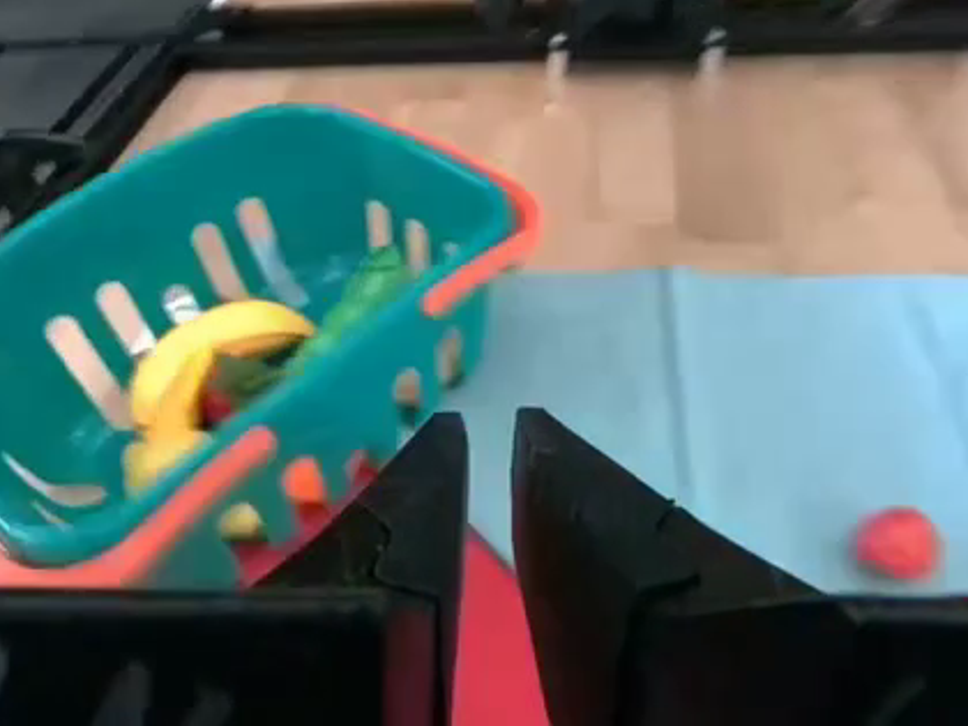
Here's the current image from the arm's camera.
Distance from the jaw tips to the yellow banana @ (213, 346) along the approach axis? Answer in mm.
217 mm
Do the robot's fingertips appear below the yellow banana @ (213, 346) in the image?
yes
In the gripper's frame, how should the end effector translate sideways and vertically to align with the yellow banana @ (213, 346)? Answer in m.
0.105 m to the left / 0.072 m down
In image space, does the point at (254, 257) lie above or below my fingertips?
above
